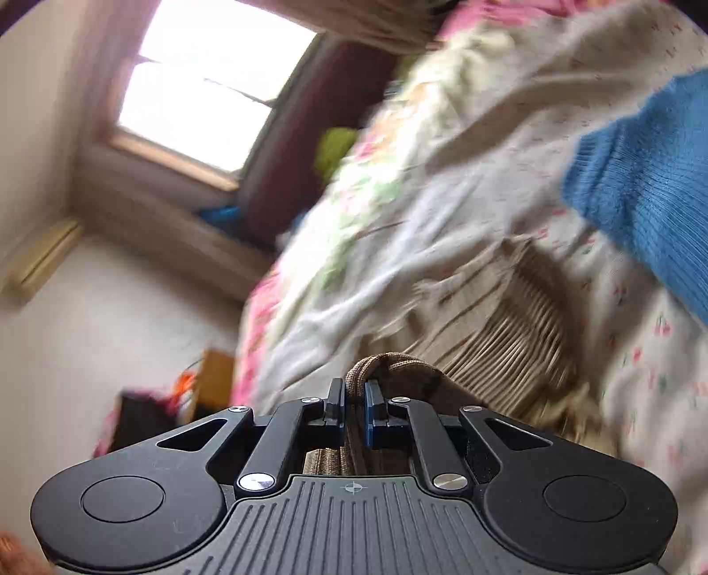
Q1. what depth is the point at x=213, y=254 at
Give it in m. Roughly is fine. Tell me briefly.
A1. Around 2.3 m.

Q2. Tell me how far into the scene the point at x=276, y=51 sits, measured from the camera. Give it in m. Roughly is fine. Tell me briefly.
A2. 1.7 m.

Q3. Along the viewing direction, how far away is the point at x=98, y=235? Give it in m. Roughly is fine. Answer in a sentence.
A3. The point at x=98, y=235 sits about 2.1 m away.

